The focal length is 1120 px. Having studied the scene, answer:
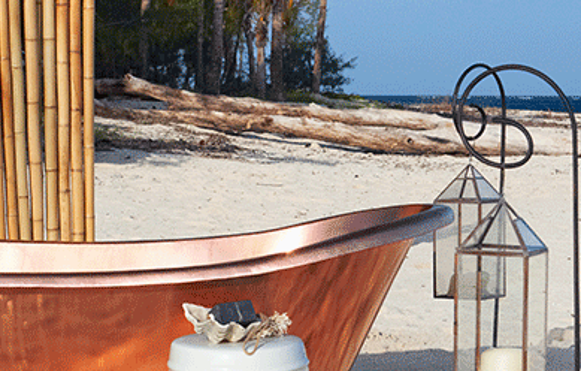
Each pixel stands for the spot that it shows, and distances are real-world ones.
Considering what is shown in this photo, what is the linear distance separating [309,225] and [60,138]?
104cm

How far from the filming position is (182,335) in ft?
9.21

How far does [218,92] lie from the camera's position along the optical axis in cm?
2084

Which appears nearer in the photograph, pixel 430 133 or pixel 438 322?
pixel 438 322

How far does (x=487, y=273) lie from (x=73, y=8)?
69.1 inches

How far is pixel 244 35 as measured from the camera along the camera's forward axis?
26531mm

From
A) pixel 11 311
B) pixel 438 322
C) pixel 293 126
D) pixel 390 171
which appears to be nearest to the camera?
pixel 11 311

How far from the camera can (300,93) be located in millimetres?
24959

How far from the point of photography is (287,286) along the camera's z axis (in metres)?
2.84

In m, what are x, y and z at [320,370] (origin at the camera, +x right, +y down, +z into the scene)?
(0.08, 0.50, 3.08)

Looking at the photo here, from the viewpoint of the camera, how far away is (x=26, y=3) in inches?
158

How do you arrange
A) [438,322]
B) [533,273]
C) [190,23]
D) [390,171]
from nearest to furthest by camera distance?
[533,273]
[438,322]
[390,171]
[190,23]

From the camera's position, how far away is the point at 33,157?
4.04 meters

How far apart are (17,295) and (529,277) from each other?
151cm

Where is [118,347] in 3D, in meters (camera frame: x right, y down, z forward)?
(-0.44, 0.41, 2.86)

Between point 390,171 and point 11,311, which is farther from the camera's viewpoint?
point 390,171

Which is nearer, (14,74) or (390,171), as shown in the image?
(14,74)

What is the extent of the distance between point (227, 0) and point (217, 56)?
558 cm

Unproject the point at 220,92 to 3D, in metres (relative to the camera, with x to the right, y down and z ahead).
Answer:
(-1.38, -1.83, 21.81)

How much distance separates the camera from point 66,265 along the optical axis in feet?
12.2

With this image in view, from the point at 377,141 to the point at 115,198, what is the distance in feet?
19.2

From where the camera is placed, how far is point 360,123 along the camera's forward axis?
53.3 ft

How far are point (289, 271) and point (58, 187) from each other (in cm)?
151
